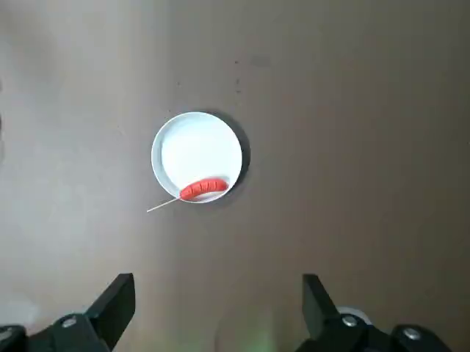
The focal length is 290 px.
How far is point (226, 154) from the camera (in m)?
0.584
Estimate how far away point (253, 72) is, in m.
0.560
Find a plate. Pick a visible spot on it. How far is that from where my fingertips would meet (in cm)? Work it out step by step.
Where the fingertips would meet: pixel (220, 276), depth ≈ 15.6 cm
Plate: pixel (196, 149), depth ≈ 58.8 cm
Forward = object depth - fingertip depth = 58.8 - 15.6 = 43.2 cm
Right of the fingertips ≈ -7.3 cm
Down from the fingertips ≈ -11.1 cm
Distance = √(forward² + right² + down²) = √(43.2² + (-7.3)² + (-11.1)²) = 45.2 cm
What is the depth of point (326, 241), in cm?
60.8
